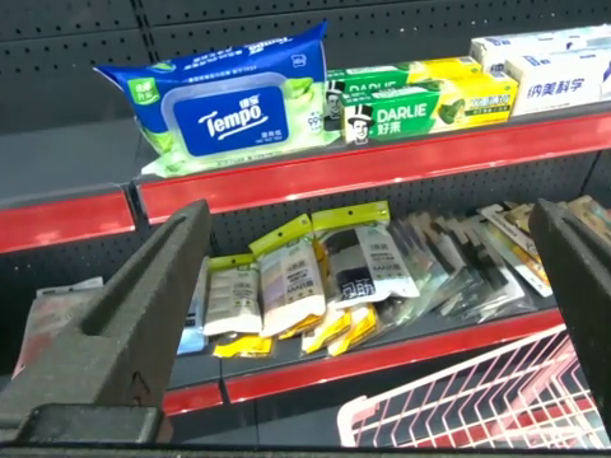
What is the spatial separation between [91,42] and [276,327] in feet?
1.655

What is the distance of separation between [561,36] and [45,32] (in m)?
0.654

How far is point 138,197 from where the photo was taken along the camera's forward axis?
0.417 meters

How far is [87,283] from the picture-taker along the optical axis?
33.09 inches

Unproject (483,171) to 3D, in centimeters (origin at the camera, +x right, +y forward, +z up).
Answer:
(36.4, 83.9, 11.9)

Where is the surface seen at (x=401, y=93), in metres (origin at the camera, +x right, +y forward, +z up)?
(0.095, 0.408, 0.133)

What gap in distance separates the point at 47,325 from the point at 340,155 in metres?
0.638

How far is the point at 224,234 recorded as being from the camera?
849mm

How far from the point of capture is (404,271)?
0.732 m

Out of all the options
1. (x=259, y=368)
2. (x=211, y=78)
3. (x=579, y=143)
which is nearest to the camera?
(x=211, y=78)

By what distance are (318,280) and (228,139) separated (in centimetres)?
40.3

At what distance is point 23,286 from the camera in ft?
2.821

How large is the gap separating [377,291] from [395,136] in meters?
0.335

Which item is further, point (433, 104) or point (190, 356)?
point (190, 356)

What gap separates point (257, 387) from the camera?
72.2cm

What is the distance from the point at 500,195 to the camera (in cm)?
90.0

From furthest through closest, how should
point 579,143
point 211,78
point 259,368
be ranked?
point 259,368 > point 579,143 > point 211,78

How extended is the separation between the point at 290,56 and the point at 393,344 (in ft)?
1.731

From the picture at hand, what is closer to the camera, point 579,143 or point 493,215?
point 579,143

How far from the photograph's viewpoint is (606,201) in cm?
95.7

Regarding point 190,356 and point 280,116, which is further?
point 190,356

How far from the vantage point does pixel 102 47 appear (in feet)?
1.971

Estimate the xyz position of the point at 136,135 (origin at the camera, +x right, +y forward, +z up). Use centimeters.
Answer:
(-18.6, 48.2, 10.4)
